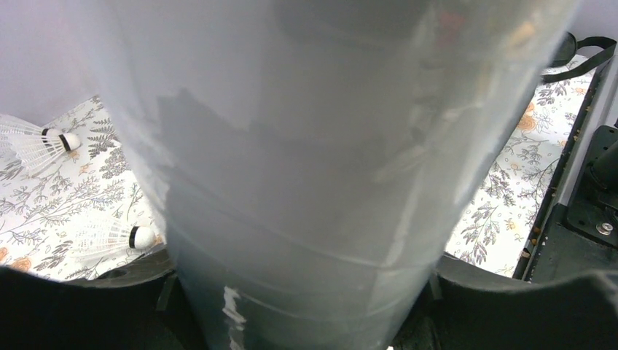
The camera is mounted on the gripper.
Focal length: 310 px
The surface at (541, 203) is at a depth of 15 in.
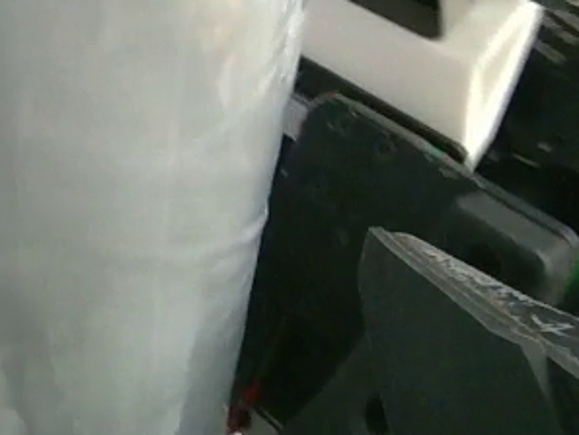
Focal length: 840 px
The surface at (445, 24) is at a depth of 7 in.
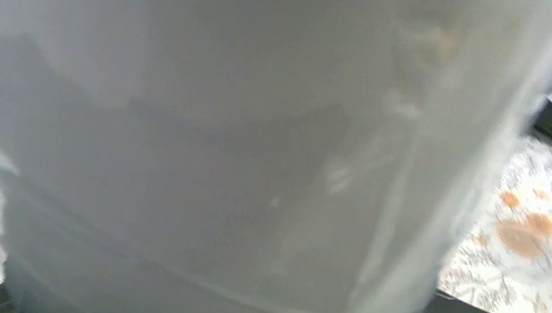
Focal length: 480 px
The surface at (466, 280) is at a depth of 18 in.
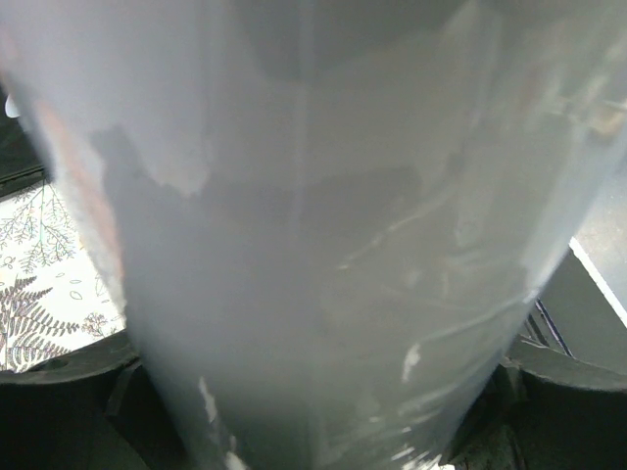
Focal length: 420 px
The surface at (615, 203) is at a depth of 16 in.
